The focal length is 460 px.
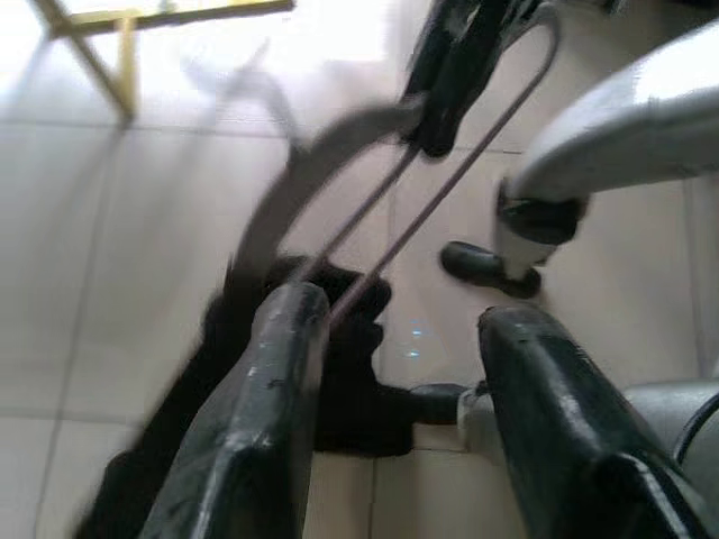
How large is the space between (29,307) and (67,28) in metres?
0.495

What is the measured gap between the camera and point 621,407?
65mm

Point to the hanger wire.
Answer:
(449, 168)

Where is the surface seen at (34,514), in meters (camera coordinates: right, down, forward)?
(-0.542, 0.406, 0.745)

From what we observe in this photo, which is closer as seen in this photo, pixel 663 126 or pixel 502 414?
pixel 502 414

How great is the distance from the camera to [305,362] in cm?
7.3

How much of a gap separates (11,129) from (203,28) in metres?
0.429

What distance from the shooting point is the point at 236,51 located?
90.0 centimetres

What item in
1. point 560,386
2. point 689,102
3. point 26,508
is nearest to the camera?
point 560,386

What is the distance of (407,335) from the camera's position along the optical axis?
2.603 ft

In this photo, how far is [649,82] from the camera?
1.054ft

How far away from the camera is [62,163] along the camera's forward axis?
0.876m

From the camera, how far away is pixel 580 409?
0.065 m

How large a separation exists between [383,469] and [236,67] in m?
0.796

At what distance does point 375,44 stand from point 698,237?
28.00 inches

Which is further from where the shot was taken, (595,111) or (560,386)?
(595,111)

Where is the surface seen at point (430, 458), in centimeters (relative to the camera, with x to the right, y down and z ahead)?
(11.1, 31.1, 73.9)

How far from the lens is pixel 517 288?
80.1 cm
